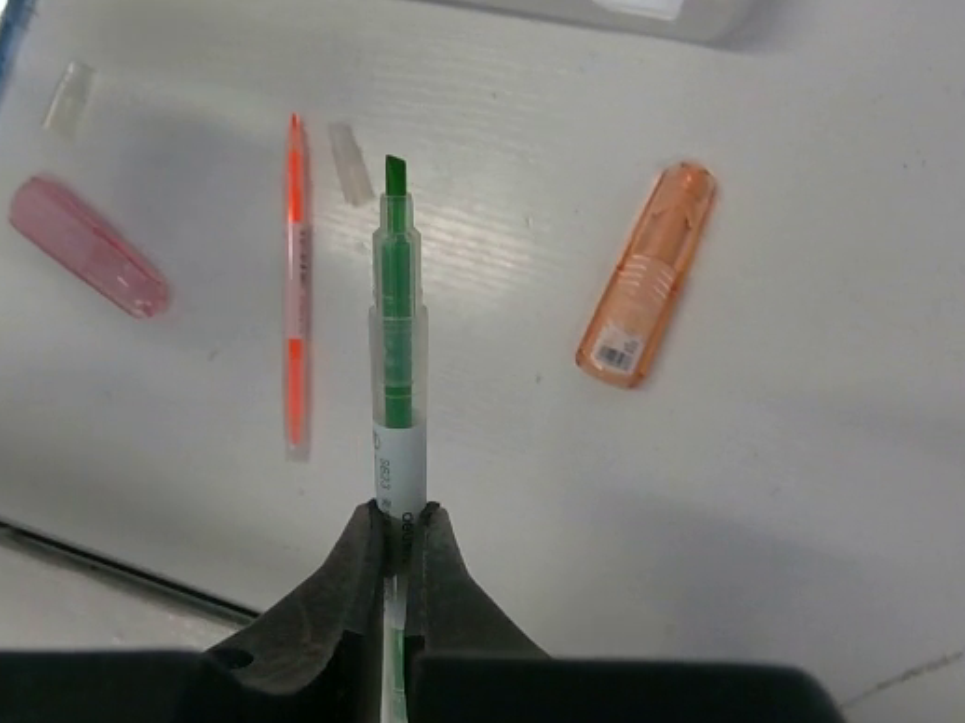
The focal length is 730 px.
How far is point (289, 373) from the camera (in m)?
0.32
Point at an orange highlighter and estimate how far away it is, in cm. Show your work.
Position in the image: (628, 325)
Edge pixels: (603, 380), (703, 167)
Apparent size = √((703 − 603)² + (380 − 167)²) = 235 px
Physical size ≈ 8.5 cm
Distance from the camera = focal length × physical size ÷ apparent size = 730 × 8.5 ÷ 235 = 26.4 cm
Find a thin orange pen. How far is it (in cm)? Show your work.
Position in the image: (297, 287)
Edge pixels: (297, 114), (297, 459)
Apparent size = 459 − 114 = 345 px
Physical size ≈ 14.5 cm
Distance from the camera = focal length × physical size ÷ apparent size = 730 × 14.5 ÷ 345 = 30.7 cm
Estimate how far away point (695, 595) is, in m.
0.29
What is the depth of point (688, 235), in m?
0.27
